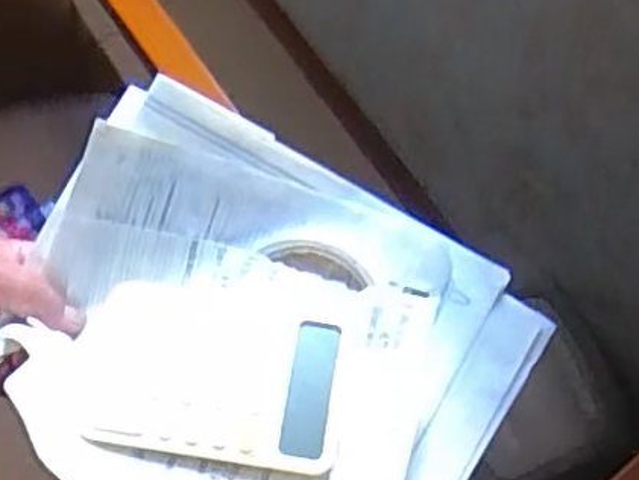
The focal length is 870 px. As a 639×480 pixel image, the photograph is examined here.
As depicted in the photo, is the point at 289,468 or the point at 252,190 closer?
the point at 289,468

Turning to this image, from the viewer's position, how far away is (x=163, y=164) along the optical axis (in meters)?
0.472

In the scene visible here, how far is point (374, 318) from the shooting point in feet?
1.549

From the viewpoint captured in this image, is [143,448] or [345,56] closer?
[143,448]

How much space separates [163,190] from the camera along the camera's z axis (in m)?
0.476

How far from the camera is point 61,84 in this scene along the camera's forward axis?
0.848m

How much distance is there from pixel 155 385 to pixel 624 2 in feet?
1.346

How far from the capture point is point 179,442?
43.5cm

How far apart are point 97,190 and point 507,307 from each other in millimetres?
233

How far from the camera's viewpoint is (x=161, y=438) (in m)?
0.434

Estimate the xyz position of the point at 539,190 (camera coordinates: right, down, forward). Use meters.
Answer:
(0.235, -0.053, 0.913)

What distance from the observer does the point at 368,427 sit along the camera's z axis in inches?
17.79

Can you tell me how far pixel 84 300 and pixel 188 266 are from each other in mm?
60

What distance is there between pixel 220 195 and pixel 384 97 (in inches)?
31.79

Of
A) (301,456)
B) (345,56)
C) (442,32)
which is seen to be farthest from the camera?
(345,56)

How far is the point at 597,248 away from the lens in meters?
0.861

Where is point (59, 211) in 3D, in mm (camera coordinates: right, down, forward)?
(-141, -15, 478)

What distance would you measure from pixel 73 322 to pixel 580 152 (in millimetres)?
511

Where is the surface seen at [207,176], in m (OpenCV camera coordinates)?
(-0.061, -0.035, 0.476)

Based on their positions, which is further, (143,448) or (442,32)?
(442,32)

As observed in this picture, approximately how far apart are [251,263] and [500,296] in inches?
5.49

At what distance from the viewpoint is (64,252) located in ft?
1.571

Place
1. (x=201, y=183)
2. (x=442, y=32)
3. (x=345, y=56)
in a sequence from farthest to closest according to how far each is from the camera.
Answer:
(x=345, y=56) > (x=442, y=32) > (x=201, y=183)
